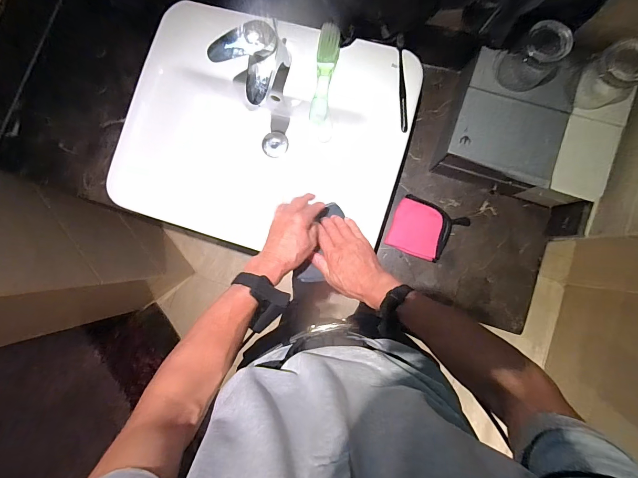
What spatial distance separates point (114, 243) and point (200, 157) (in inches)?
23.16

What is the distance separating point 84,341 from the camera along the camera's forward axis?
47.61 inches

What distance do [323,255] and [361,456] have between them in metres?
0.353

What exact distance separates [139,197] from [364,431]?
594mm

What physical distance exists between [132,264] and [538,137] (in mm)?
1234

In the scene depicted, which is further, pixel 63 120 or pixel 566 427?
pixel 63 120

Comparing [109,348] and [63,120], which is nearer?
[63,120]

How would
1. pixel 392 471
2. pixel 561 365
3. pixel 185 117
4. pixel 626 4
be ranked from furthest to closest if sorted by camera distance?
1. pixel 561 365
2. pixel 185 117
3. pixel 626 4
4. pixel 392 471

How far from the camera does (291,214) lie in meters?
0.519

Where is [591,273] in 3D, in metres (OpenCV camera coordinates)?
(0.890, 0.109, 1.108)

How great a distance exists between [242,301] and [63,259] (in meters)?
0.645

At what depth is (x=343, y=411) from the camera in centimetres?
27.6

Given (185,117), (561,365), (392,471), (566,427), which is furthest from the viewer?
(561,365)

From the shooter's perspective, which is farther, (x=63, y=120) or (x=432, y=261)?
(x=63, y=120)

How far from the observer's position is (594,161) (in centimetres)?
52.0

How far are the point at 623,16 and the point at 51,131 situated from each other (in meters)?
1.129

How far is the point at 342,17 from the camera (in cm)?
54.6

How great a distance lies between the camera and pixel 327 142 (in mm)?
701

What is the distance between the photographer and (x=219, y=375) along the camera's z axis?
389 millimetres

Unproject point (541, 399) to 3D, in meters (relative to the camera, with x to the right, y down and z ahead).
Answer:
(0.208, 0.149, 0.322)

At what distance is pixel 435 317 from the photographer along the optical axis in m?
0.448

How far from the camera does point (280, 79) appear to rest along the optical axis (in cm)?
59.3

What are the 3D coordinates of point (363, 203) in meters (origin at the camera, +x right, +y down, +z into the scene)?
(0.093, -0.078, 0.706)
